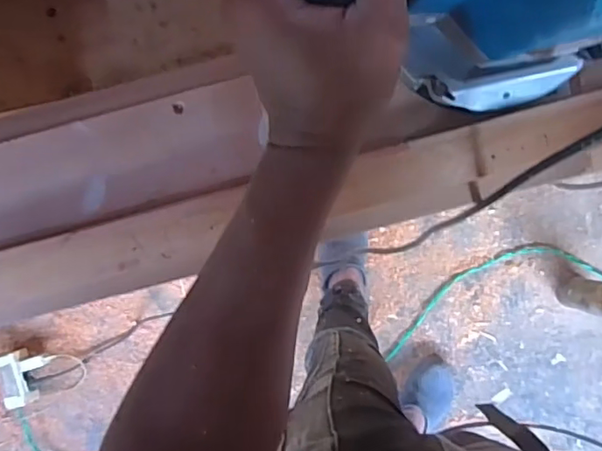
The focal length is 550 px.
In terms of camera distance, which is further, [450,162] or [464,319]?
[464,319]

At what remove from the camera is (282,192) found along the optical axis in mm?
293

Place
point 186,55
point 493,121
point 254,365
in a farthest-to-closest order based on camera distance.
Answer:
point 186,55
point 493,121
point 254,365

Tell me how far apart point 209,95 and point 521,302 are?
3.509 ft

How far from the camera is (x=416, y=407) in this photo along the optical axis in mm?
1213

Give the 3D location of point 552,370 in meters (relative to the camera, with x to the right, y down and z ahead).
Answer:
(0.585, 0.339, 1.248)

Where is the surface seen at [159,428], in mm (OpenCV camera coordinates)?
(-69, 100, 265)

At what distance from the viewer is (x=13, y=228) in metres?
0.419

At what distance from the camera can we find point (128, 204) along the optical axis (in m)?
0.413

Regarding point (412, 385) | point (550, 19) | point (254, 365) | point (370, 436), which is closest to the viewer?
point (550, 19)

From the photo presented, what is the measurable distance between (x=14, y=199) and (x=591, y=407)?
1285 mm

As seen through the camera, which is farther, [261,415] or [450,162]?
[450,162]

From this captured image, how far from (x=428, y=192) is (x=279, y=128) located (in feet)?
0.484

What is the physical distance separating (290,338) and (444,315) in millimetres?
1028

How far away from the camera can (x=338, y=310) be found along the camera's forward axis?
1.078 meters

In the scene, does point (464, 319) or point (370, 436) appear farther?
point (464, 319)

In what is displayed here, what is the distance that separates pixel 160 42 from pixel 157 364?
29.8 centimetres

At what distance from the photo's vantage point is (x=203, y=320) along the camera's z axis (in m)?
0.285

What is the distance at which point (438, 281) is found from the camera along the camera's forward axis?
1271 mm

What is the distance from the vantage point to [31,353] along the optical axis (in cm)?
134.9

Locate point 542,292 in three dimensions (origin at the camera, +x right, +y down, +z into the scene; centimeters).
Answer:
(56.0, 15.8, 125.0)

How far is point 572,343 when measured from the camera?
124.3 centimetres

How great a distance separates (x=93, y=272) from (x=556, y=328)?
1.143m
